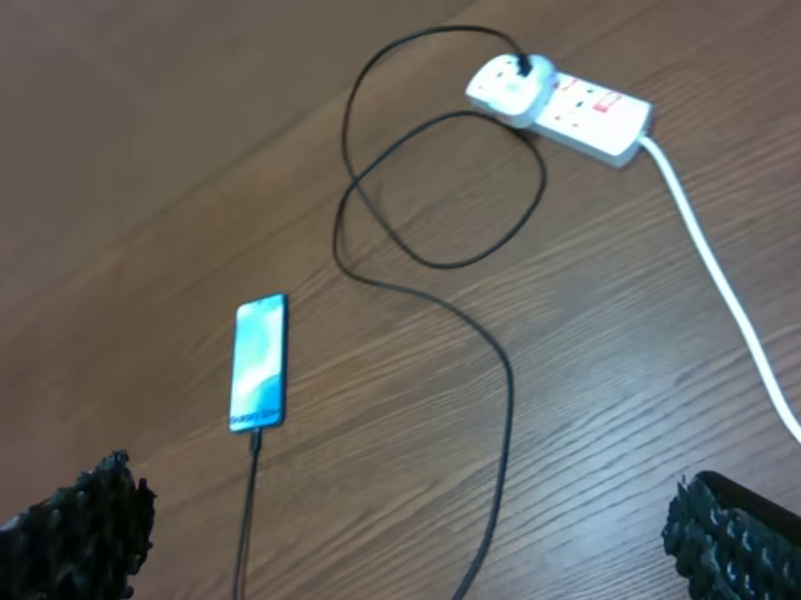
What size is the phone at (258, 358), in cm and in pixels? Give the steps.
True span ≈ 15.5 cm
Opposite edges: (256, 429), (261, 300)
Apparent span = √((261 − 256)² + (429 − 300)²) = 129 px
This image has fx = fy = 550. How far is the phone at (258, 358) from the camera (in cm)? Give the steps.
Depth = focal length × true span ÷ apparent span = 550 × 15.5 ÷ 129 = 66.1 cm
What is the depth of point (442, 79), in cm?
67.7
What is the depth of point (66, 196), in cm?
77.2
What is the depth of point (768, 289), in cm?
43.2
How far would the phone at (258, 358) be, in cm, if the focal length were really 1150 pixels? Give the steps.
Depth = focal length × true span ÷ apparent span = 1150 × 15.5 ÷ 129 = 138.2 cm
